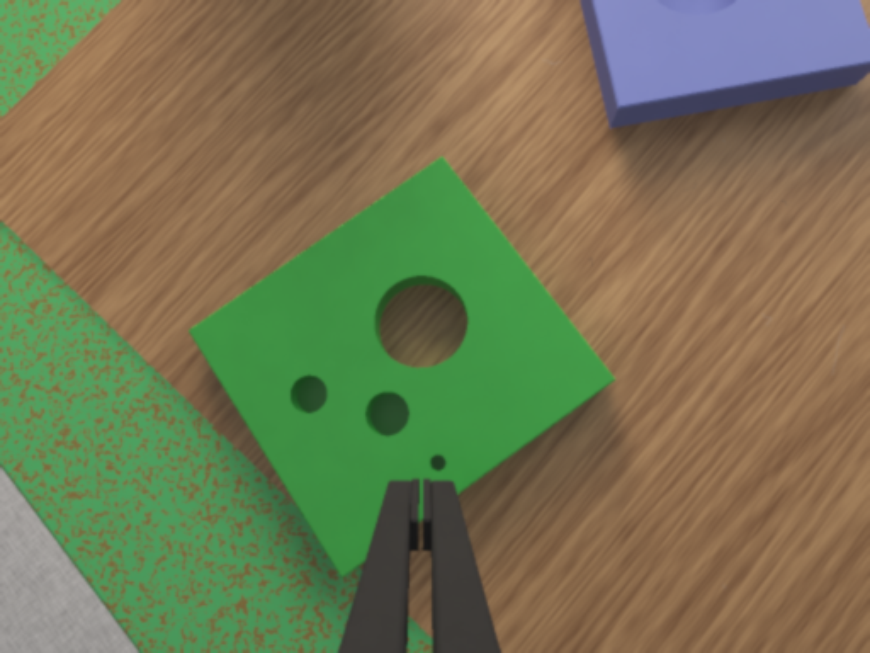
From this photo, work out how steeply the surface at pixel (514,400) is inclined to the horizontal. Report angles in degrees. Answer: 0
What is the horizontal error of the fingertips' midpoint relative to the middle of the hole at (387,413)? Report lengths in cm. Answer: 2.4
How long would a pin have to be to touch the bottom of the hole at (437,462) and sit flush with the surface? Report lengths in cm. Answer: 0.4
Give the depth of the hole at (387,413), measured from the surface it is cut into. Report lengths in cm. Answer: 0.9
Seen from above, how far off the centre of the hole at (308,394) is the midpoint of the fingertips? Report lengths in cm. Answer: 4.6
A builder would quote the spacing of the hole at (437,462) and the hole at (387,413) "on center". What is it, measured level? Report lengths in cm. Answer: 2.1
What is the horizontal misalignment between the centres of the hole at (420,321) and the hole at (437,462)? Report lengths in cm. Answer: 4.3
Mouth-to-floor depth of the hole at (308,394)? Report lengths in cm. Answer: 0.8
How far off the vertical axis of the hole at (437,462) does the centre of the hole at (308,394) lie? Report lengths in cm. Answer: 4.4
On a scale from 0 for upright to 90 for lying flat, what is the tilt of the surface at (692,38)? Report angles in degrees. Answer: 90
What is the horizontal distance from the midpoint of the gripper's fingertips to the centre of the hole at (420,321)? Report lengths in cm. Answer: 4.8
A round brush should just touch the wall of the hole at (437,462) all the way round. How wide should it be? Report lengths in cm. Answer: 0.5
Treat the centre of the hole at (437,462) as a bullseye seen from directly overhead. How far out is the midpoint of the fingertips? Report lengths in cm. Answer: 0.5
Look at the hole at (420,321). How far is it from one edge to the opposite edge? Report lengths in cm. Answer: 2.9
